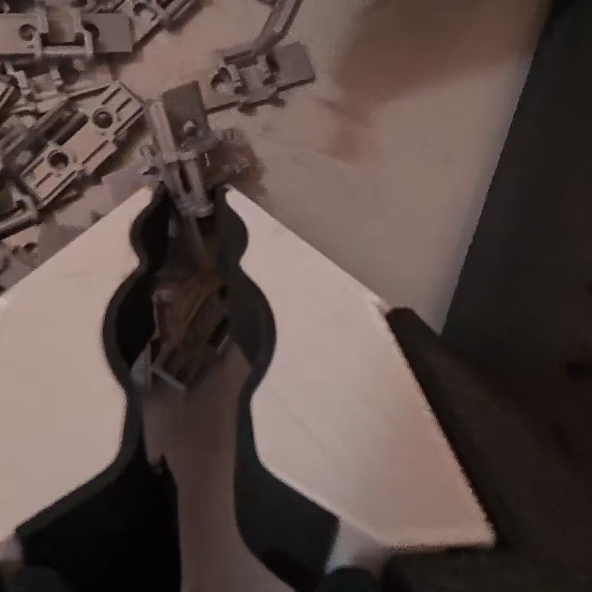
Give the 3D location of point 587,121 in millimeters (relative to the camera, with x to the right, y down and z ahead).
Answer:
(75, -48, 176)

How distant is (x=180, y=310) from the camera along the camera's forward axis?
6.17 inches

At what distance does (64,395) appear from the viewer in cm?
7.7

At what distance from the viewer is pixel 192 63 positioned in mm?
168

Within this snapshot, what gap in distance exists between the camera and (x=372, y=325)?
0.096 m

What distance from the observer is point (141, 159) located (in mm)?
158

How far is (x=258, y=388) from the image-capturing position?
8.3 centimetres

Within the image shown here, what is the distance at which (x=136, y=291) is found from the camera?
0.098 m

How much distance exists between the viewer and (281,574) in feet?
0.265

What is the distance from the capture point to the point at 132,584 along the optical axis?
0.151 m

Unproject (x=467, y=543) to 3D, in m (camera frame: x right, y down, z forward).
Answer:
(0.017, 0.025, 0.070)
